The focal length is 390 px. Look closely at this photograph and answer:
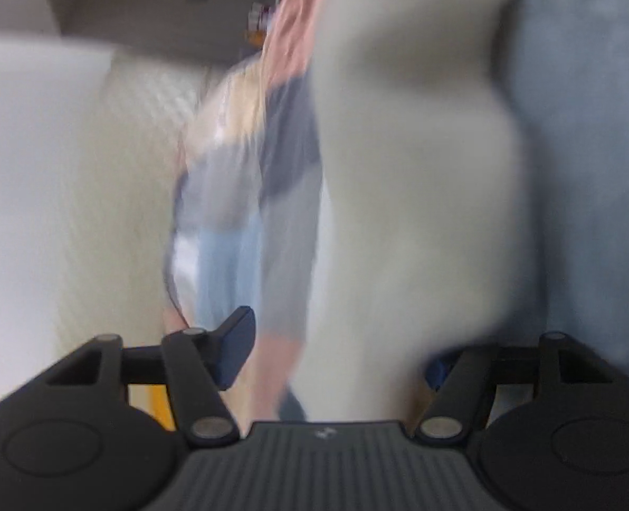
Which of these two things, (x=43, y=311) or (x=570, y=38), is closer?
(x=570, y=38)

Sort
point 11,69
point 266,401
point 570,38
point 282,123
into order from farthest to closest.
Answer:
point 11,69 > point 282,123 > point 266,401 > point 570,38

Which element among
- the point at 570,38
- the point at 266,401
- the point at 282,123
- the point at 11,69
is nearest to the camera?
the point at 570,38

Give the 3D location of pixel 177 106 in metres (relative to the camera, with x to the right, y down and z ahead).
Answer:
(-0.460, -0.484, 1.172)

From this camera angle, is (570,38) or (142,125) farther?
(142,125)

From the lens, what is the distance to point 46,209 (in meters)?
1.141

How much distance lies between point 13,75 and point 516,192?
174.5 cm

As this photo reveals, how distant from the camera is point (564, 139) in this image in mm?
105

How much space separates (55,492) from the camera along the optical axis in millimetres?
38

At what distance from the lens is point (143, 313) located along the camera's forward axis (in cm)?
110.4

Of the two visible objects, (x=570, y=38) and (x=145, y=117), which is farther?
(x=145, y=117)

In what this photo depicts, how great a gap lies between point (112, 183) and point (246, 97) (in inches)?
26.20

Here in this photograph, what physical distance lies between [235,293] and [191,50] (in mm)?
1047

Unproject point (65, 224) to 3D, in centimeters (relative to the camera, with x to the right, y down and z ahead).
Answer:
(-86.9, -9.1, 115.9)

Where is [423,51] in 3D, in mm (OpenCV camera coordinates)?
(39, -72, 121)

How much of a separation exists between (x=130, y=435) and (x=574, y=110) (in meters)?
0.145

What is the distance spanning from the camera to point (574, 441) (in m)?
0.047

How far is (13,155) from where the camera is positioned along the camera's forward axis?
1.100 m

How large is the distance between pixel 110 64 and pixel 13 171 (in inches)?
21.67

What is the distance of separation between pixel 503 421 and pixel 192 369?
6.2 cm

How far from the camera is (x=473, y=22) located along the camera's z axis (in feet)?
0.398

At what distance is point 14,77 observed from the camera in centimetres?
109.0

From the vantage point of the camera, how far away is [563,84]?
4.10 inches
